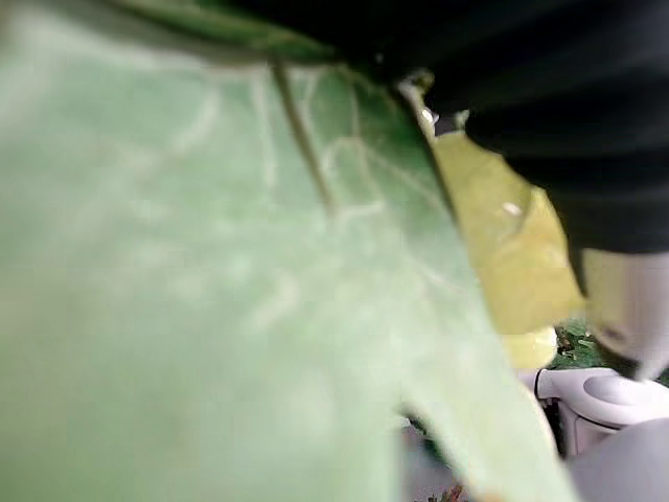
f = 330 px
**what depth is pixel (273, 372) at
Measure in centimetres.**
7.0 centimetres

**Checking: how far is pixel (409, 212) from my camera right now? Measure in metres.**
0.097 metres

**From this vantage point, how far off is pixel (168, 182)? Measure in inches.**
2.8 inches

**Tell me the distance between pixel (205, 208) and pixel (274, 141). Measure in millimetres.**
24 millimetres

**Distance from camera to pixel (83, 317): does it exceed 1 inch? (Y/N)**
Y

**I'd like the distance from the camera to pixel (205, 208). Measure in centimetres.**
7.3 centimetres

